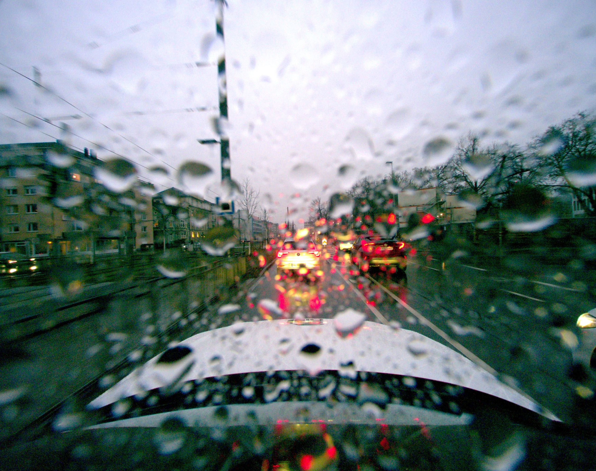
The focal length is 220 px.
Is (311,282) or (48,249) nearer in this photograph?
(311,282)

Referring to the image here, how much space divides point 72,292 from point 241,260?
5.25 m

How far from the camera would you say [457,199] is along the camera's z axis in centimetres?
4694

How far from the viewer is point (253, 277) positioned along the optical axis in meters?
8.21

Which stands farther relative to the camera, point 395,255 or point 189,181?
point 395,255

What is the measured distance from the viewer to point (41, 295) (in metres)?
6.79

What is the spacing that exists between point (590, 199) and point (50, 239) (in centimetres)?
8512

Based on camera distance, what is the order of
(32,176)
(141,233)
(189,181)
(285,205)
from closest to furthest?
(189,181) < (285,205) < (32,176) < (141,233)

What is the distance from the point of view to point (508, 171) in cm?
1901

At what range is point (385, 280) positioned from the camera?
8014mm

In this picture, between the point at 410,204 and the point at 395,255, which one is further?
the point at 410,204

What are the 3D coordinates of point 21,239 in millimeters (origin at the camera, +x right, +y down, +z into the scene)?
(-42038, 818, 33384)

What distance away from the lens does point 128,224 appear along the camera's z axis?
4710cm

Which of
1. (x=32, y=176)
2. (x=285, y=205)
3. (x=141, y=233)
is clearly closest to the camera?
(x=285, y=205)

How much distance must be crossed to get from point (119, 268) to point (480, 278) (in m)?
18.8

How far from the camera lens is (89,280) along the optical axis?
9536mm

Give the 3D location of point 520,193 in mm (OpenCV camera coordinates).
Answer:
(20956, -3851, 21439)

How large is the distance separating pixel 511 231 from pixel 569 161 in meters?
26.7

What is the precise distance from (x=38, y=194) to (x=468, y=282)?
52540 mm

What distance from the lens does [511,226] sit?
19892 millimetres

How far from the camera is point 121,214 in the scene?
4473 cm

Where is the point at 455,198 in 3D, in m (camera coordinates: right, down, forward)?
(32.34, -7.49, 47.11)

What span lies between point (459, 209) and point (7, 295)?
5853 centimetres
